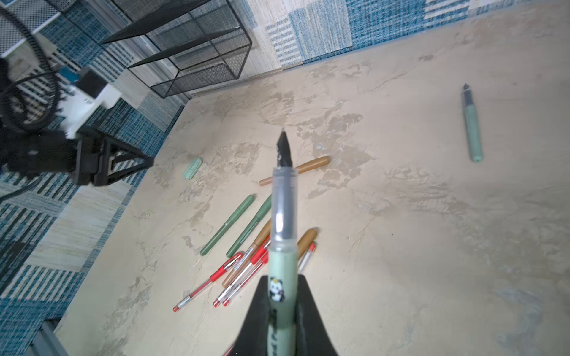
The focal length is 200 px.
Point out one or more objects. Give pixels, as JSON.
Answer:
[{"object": "mint pen", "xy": [283, 222]}]

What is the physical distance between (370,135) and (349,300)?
0.770 feet

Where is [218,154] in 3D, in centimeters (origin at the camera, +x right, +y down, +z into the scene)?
(-15.8, -5.0, 50.5)

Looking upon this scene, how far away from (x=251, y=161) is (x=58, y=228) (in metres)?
0.546

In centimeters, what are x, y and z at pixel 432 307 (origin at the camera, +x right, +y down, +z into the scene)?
(15.7, 12.8, 20.8)

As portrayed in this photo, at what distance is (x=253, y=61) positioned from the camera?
59.8 cm

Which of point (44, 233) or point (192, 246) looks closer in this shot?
point (192, 246)

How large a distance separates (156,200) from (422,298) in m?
0.581

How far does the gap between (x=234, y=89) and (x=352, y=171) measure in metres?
0.474

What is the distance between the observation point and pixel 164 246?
0.435 metres

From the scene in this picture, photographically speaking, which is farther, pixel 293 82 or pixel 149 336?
pixel 293 82

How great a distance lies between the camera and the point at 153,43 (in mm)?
613

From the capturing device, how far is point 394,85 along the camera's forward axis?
0.362 metres

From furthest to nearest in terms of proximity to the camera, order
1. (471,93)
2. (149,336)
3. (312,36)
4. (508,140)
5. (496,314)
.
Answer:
(312,36) > (149,336) > (471,93) > (508,140) > (496,314)

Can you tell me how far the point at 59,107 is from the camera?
27.5 centimetres

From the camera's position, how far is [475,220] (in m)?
0.225

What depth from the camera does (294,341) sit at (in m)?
0.075

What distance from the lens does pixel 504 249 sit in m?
0.204
